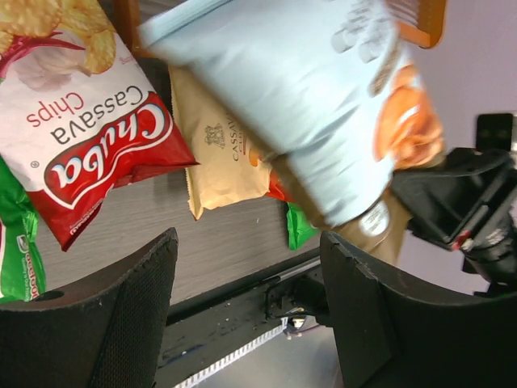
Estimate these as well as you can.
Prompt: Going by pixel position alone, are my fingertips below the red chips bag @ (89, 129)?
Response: Yes.

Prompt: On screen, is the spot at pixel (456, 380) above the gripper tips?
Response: No.

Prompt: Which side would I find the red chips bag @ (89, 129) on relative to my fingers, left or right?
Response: The answer is left.

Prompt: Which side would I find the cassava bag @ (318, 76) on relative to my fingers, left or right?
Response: The answer is right.

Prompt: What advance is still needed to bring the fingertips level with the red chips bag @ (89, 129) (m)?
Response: Still 0.128 meters.

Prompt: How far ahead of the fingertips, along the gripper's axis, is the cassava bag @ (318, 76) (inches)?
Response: Something like 3.0 inches.

